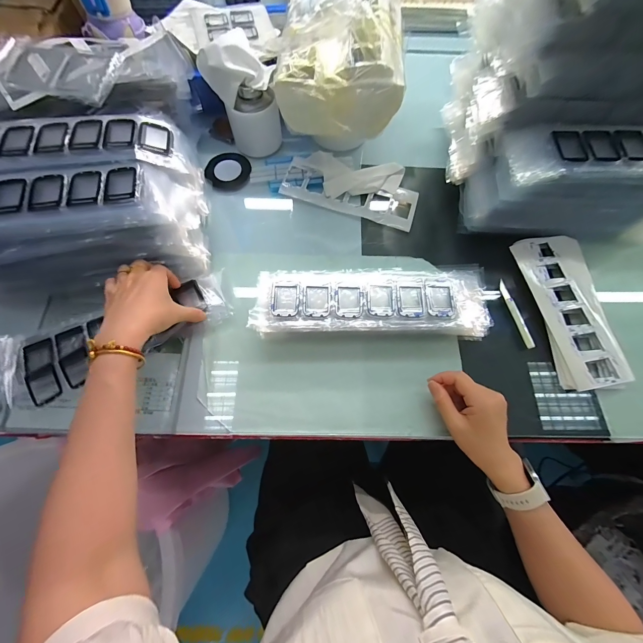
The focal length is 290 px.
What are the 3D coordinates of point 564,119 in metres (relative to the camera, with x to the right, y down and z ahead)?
(0.323, -0.269, 0.388)

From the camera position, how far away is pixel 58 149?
0.359 metres

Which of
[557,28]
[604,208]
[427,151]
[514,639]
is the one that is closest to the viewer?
[514,639]

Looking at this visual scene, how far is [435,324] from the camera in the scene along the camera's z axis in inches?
14.76

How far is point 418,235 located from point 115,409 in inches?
22.55

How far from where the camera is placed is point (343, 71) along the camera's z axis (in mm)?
360

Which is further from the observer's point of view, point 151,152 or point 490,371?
point 490,371

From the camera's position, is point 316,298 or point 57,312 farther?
point 57,312

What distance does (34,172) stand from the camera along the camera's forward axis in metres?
0.351

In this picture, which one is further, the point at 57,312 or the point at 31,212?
the point at 57,312

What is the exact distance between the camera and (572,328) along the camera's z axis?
0.418 metres

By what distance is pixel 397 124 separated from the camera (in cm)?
64.0

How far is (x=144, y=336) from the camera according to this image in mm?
310

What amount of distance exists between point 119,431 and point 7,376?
231mm

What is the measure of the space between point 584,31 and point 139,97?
0.579 m

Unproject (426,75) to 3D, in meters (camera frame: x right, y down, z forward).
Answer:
(0.196, -0.461, 0.546)

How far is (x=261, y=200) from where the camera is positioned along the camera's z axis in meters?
0.498

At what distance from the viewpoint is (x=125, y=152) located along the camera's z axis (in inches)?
14.29

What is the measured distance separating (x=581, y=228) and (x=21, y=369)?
2.696ft

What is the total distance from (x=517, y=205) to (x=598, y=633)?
0.490m

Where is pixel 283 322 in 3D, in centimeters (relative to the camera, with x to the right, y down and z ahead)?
(-4.8, 0.1, 37.3)

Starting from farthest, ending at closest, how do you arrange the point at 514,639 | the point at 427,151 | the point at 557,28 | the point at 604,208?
the point at 427,151
the point at 604,208
the point at 557,28
the point at 514,639

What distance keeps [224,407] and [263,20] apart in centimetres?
67.4
